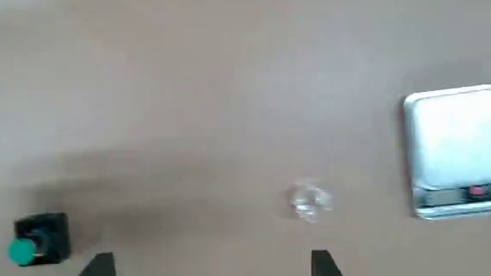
1. Hey, how wide's the green button?
A. 0.021 m
B. 0.075 m
C. 0.039 m
D. 0.143 m
C
2. Find the depth of the scale.
A. 0.154 m
B. 0.279 m
C. 0.504 m
C
